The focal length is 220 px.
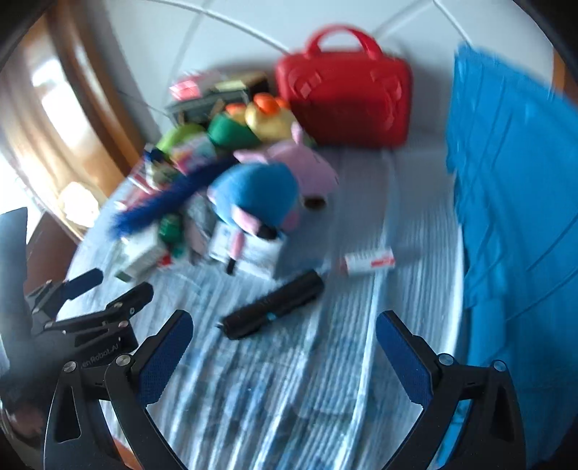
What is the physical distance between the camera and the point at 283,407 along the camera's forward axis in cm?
22.6

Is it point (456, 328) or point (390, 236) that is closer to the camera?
point (456, 328)

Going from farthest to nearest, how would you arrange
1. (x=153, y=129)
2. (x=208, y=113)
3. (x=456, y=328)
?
(x=153, y=129) → (x=208, y=113) → (x=456, y=328)

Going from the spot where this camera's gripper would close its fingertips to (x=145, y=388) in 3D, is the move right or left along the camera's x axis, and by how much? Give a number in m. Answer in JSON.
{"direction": "left", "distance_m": 0.051}

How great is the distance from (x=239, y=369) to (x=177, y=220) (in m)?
0.28

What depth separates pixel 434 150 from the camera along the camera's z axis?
44.0 centimetres

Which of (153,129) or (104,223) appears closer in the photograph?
(104,223)

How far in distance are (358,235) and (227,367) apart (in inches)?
11.05

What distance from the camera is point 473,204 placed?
9.00 inches

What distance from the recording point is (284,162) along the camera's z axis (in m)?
0.31

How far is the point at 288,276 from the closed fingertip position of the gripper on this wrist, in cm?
20.2

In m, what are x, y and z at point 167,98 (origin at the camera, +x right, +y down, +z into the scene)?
(-0.420, -0.510, 0.574)

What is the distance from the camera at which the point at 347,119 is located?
0.42 m

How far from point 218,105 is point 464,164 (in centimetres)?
52.9

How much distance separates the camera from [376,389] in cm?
21.7

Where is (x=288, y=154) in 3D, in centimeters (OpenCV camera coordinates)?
(0.2, -13.3, 31.3)

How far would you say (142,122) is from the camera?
0.66 m

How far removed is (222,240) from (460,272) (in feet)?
1.28

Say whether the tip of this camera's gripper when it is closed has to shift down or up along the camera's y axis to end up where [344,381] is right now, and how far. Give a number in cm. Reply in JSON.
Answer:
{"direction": "down", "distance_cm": 13.3}

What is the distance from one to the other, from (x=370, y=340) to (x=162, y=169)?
503 millimetres

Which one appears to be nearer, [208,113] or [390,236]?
[390,236]

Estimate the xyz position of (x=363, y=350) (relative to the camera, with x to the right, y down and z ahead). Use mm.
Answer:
(98, 136, 247)

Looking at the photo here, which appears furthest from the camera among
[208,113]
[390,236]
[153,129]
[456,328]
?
[153,129]

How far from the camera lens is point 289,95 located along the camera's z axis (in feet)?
1.30

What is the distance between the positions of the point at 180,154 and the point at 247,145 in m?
0.13

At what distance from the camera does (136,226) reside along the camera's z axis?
38.2 centimetres

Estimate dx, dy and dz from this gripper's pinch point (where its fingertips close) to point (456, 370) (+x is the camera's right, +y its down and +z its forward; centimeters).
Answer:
(6.2, 1.1, -7.5)
